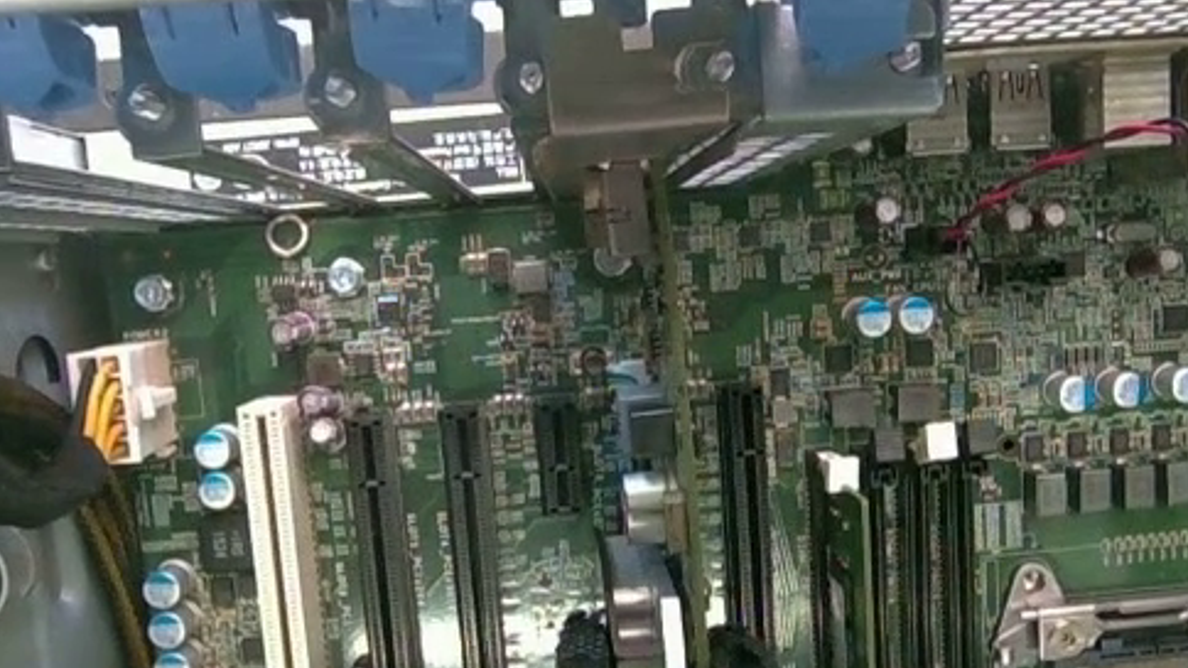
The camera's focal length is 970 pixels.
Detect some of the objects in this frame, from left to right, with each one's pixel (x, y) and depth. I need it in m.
- white power connector: [143, 369]; 0.197 m
- blue plastic clip: [231, 55]; 0.091 m

